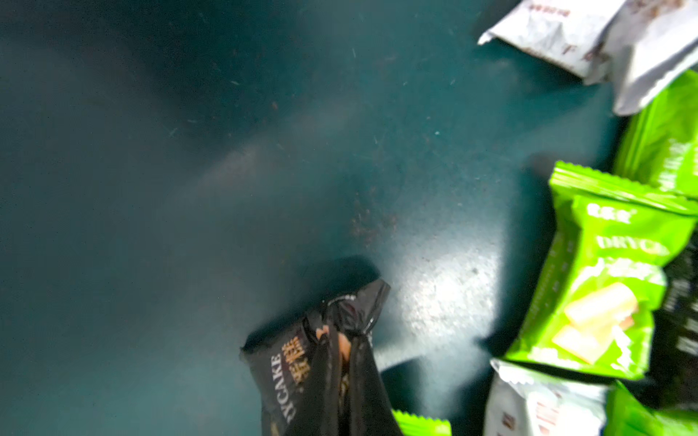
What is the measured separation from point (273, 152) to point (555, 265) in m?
0.115

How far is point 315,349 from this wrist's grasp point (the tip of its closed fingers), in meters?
0.015

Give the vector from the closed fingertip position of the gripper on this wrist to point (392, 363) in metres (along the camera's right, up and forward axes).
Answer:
(0.021, -0.014, 0.015)

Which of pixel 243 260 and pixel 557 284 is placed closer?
pixel 557 284

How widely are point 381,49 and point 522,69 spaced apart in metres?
0.057

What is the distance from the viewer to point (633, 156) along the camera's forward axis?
0.297 feet

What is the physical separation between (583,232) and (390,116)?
7.7 cm

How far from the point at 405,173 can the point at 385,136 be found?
0.017 metres

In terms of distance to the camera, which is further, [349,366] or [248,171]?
[248,171]

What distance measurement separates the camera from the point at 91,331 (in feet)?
0.366

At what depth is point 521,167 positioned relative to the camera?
0.332 feet

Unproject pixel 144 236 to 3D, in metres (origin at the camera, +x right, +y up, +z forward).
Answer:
(-0.089, -0.010, 0.107)

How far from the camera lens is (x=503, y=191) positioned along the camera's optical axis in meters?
0.102

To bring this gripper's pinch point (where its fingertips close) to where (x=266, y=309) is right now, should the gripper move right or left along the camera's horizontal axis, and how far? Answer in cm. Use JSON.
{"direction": "left", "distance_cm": 3.6}

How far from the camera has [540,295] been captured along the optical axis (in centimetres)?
9.0

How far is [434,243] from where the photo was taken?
0.105m

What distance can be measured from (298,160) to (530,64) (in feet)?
0.328

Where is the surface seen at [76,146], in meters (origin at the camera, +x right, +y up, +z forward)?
(-0.115, 0.026, 0.104)

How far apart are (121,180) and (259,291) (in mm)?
74

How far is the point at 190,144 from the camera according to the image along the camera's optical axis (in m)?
0.103

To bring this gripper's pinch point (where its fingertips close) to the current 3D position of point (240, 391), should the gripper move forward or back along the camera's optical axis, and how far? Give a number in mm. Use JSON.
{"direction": "forward", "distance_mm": 18}

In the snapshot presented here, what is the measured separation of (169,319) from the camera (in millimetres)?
111

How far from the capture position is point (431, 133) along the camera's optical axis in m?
0.101

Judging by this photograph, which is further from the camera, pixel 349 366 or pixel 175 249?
pixel 175 249

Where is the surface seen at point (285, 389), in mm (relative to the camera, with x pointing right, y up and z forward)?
(-21, -58, 85)
